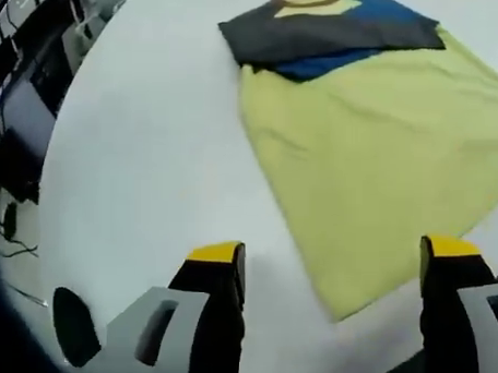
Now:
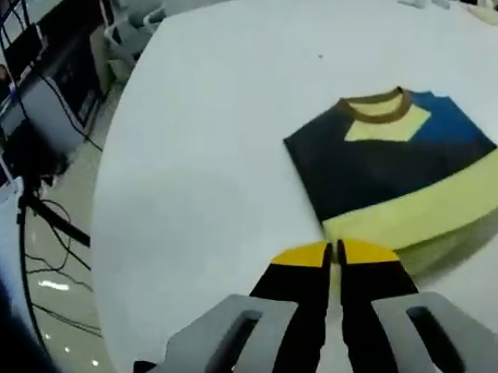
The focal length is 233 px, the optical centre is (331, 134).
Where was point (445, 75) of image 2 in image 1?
out of view
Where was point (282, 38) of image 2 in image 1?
out of view
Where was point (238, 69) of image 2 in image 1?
[193, 6]
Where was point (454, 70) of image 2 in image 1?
out of view
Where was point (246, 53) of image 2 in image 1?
out of view
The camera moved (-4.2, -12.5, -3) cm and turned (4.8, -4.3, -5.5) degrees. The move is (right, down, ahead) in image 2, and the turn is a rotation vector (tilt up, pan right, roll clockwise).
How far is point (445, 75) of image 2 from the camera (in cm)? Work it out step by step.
Match in image 1: out of view, so can't triangulate
Depth ~ 48.3 cm
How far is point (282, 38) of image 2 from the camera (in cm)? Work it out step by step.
Match in image 1: out of view, so can't triangulate
Depth ~ 53.4 cm
